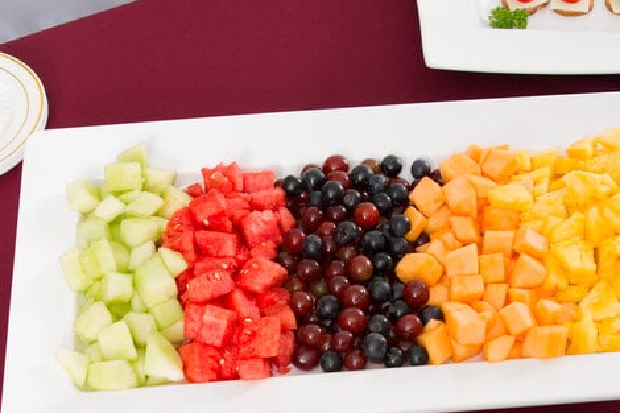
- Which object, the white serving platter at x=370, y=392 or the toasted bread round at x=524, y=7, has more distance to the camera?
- The toasted bread round, it's more distant.
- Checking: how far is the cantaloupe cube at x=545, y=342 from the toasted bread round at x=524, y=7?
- Best guess: 41.7 cm.
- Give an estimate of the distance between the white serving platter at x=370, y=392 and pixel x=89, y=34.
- ~49.5 cm
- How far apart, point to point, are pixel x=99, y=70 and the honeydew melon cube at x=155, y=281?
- Roughly 29.3 cm.
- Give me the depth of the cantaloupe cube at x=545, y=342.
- It's roughly 94.3 cm from the lens.
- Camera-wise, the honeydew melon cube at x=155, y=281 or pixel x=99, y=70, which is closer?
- The honeydew melon cube at x=155, y=281 is closer to the camera.
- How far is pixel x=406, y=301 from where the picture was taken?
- Maybe 99.8 cm.
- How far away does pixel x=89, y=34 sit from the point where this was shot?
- Roughly 122.6 cm from the viewpoint.
